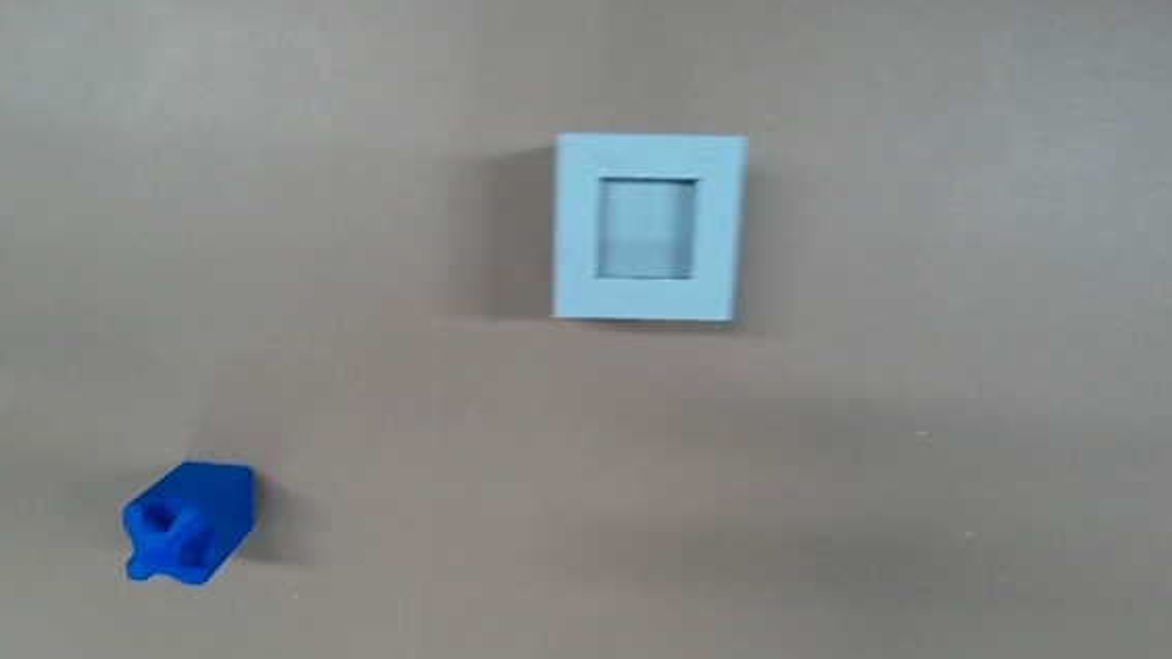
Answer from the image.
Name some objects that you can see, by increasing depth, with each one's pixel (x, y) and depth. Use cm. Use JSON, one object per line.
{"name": "blue plastic block", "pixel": [647, 226], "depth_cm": 41.1}
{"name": "blue plastic block", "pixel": [190, 520], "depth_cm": 43.9}

